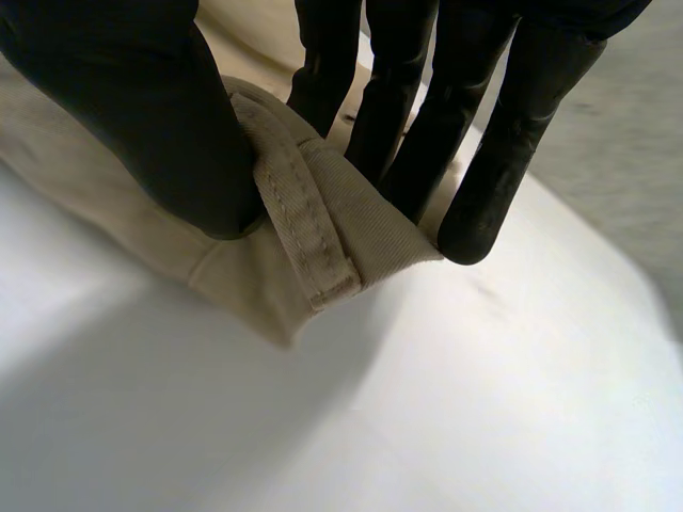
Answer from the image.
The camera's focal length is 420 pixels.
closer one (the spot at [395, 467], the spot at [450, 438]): spot at [395, 467]
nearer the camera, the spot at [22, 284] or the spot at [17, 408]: spot at [17, 408]
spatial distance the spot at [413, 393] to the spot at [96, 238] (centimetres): 15.0
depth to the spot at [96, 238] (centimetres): 15.8
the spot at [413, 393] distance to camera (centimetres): 19.6
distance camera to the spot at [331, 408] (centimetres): 16.8
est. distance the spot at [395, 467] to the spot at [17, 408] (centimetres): 12.9
